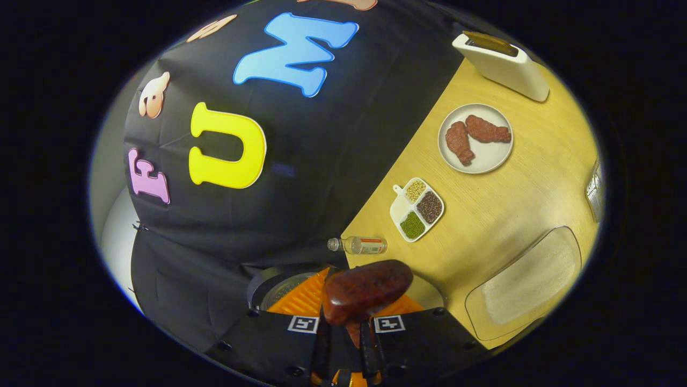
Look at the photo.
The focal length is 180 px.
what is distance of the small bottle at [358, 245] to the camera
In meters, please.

The depth is 0.501 meters.

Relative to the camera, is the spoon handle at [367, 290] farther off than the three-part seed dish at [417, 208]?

no

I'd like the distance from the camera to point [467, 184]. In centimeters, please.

About 33.3 centimeters.

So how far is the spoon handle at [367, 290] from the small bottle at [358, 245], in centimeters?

That's roughly 45.3 centimeters.

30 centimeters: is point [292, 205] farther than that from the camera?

yes

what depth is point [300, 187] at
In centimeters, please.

62.5 centimeters from the camera.

